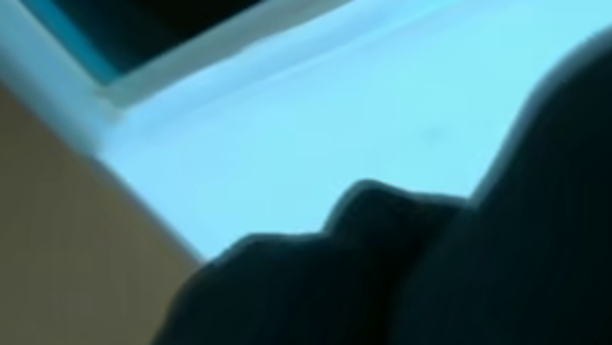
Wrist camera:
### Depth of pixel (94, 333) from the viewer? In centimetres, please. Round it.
I'd say 47 centimetres.

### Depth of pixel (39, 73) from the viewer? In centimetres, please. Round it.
I'd say 47 centimetres.

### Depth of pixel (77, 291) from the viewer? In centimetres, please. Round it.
I'd say 47 centimetres.

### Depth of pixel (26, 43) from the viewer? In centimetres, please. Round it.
I'd say 46 centimetres.

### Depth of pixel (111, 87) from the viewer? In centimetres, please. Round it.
I'd say 47 centimetres.

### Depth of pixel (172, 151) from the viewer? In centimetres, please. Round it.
I'd say 46 centimetres.

